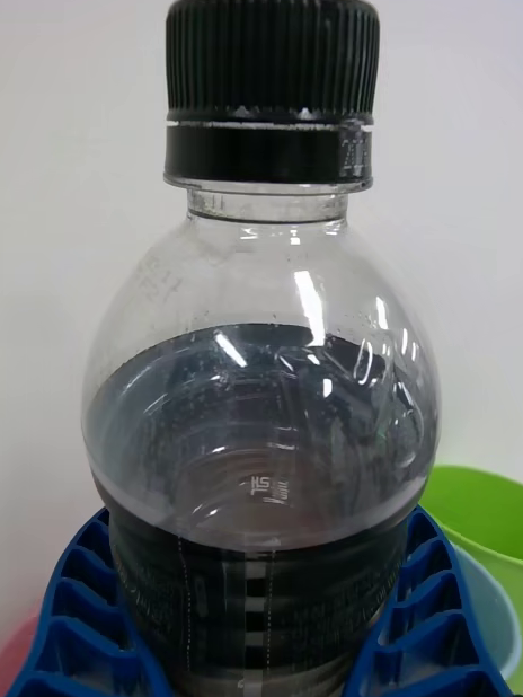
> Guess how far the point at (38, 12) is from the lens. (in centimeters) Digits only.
23.9
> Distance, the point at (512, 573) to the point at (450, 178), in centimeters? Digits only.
33.1
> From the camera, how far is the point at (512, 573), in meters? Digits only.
0.357
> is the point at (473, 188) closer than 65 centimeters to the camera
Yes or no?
yes
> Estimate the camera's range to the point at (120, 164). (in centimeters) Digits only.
25.7
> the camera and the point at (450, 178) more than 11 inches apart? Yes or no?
yes
